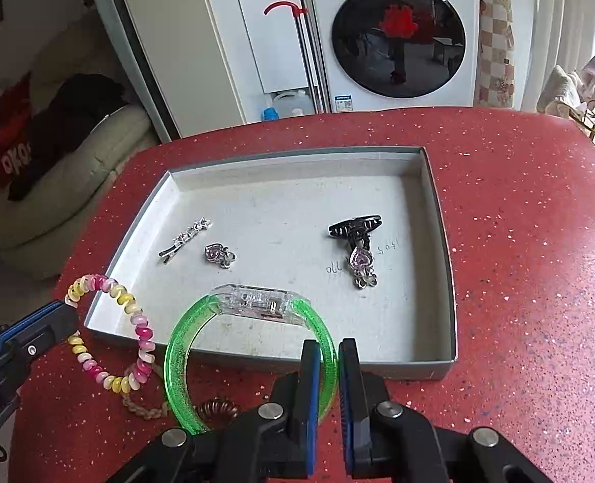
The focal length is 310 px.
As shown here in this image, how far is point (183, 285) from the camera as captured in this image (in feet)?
0.889

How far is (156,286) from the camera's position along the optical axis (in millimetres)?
280

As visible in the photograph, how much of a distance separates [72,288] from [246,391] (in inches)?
5.33

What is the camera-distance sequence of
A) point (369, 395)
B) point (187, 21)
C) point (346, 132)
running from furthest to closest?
1. point (187, 21)
2. point (346, 132)
3. point (369, 395)

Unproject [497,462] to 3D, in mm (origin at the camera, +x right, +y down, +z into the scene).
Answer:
(41, 46, 43)

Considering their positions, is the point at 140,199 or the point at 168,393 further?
the point at 140,199

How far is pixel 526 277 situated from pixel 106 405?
1.222ft

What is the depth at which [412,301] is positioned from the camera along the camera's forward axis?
211 mm

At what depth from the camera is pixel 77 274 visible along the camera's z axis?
336mm

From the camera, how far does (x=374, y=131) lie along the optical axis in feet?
1.240

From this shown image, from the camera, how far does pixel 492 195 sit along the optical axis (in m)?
0.267

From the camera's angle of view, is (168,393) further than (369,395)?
Yes

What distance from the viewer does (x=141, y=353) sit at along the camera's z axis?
0.144 meters

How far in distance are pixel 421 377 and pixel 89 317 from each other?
0.893ft

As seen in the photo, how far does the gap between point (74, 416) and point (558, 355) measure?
0.416 meters

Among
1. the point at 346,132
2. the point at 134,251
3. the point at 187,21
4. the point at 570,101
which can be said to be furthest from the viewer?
the point at 187,21

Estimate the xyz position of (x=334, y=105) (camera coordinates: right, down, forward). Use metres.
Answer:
(0.141, -0.562, 1.197)

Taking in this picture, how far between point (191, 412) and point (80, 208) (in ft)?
3.332

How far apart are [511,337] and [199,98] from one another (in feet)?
3.462

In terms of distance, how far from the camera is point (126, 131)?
89.9 centimetres

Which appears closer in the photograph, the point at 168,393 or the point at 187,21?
the point at 168,393

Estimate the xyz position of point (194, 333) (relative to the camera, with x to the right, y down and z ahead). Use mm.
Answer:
(-48, 41, 133)

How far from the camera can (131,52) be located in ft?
2.624
